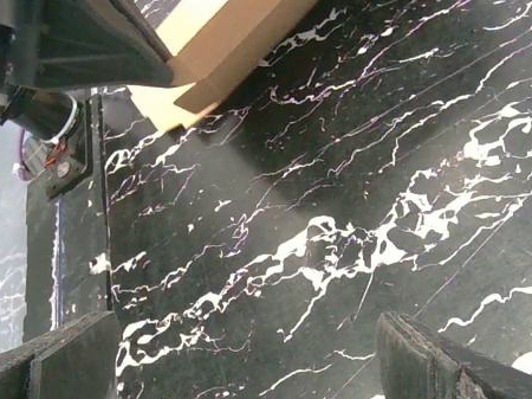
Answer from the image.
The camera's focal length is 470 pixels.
Please report the distance between the fingertips and the cardboard at pixel [226, 25]. In inches, please.

About 8.2 in straight-line.

